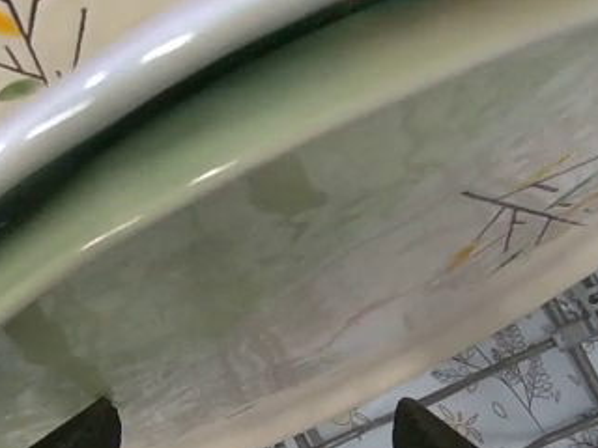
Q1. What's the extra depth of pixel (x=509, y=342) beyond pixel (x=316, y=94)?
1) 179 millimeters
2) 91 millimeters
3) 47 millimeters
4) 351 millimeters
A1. 1)

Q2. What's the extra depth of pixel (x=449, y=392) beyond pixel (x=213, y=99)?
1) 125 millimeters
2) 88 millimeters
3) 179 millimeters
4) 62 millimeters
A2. 3)

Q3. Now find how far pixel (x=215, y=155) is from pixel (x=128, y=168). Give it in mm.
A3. 11 millimeters.

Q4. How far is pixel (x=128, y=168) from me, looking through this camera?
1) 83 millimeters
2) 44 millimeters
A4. 1)

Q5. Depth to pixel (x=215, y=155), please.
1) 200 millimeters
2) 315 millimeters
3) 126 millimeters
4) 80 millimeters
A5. 4)

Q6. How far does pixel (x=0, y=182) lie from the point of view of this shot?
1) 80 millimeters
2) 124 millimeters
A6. 1)

